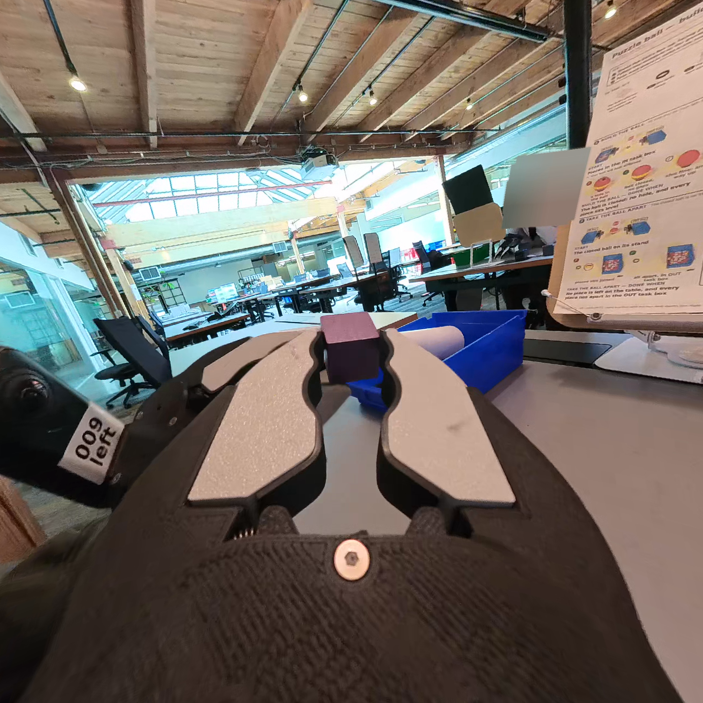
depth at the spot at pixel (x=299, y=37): 3.34 metres.
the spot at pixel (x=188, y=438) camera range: 0.08 metres.
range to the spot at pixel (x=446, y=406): 0.09 metres.
